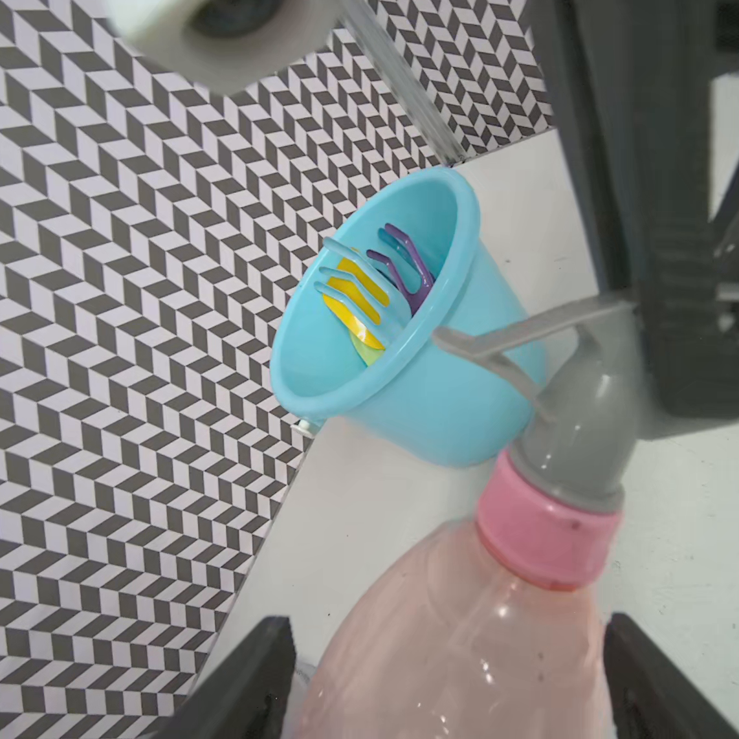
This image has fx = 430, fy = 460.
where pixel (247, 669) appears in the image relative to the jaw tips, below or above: Below.
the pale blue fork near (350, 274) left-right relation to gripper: Left.
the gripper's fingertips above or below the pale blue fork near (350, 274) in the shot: Below.
